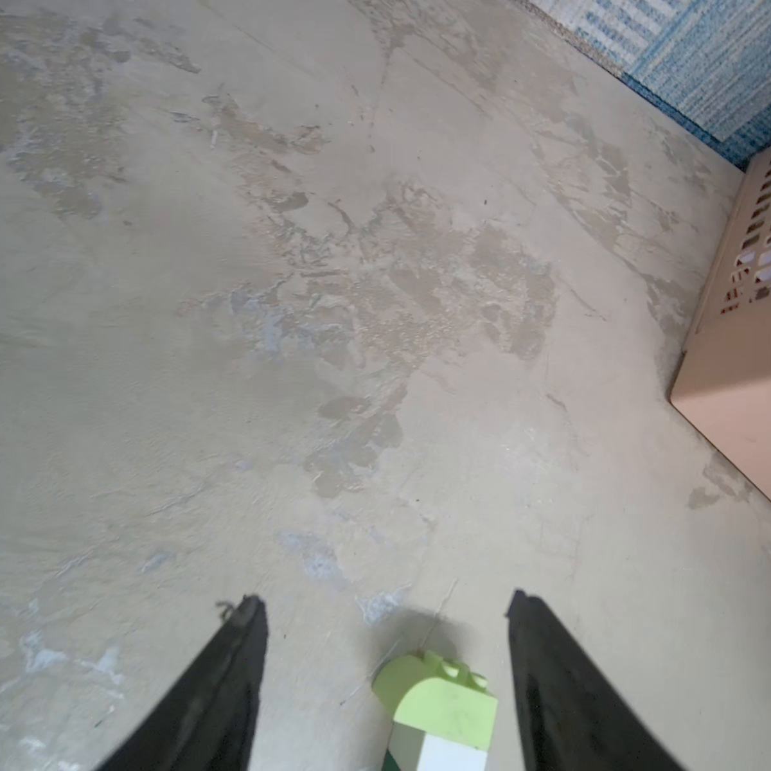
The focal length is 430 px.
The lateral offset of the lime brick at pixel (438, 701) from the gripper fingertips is 0.7 inches right.
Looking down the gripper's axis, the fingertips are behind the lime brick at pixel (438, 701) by 1.7 inches.
